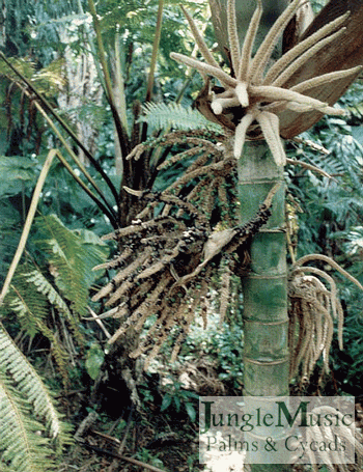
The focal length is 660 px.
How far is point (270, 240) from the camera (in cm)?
248.3
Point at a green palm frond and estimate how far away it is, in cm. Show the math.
Position in the image: (176, 117)
Opposite edges: (144, 111), (221, 128)
Size in pixels = √((221 - 144)² + (128 - 111)²) = 79 px
Physical size ≈ 38.0 cm
Depth = focal length × physical size / size in pixels = 660 × 38.0 / 79 = 317.5 cm
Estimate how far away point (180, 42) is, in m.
4.169
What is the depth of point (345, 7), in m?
2.296
